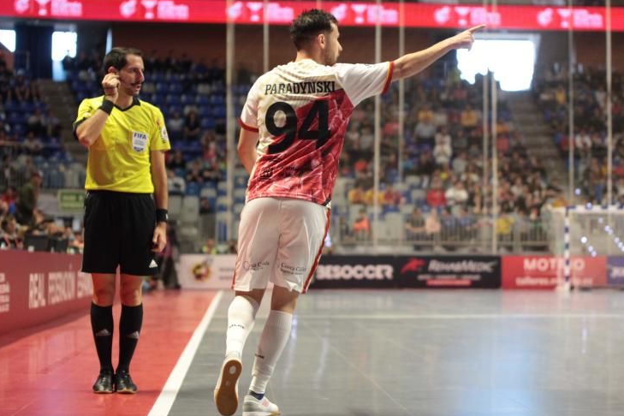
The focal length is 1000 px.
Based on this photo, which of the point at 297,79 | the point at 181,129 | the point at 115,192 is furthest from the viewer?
the point at 181,129

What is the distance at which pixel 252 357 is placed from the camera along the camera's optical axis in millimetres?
7421

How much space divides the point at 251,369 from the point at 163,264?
13.7 m

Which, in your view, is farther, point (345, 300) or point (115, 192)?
point (345, 300)

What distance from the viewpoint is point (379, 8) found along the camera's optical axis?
2000 cm

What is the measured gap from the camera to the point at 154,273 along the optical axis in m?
5.59

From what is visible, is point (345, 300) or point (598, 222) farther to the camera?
point (598, 222)

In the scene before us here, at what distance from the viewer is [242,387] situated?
18.5 ft

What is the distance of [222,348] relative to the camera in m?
8.09

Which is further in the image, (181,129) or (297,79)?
(181,129)

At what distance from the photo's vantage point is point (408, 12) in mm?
22972

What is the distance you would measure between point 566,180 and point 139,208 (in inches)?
698

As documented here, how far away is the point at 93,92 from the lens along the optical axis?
26.0 m

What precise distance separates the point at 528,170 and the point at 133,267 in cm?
1807

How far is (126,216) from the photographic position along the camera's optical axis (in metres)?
5.50

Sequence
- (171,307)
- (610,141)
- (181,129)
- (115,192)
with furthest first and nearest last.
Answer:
(181,129)
(610,141)
(171,307)
(115,192)

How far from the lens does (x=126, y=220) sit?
550cm

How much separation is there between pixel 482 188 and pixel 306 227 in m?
17.0

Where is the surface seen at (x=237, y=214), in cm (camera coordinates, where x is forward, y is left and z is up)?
(1995, 147, -13)

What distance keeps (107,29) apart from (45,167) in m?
9.44

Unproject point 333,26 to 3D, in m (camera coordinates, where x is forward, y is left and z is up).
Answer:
(4.76, -0.10, 0.86)

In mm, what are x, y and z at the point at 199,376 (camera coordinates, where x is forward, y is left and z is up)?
(6232, 695, -1036)

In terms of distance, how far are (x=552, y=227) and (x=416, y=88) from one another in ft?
16.5
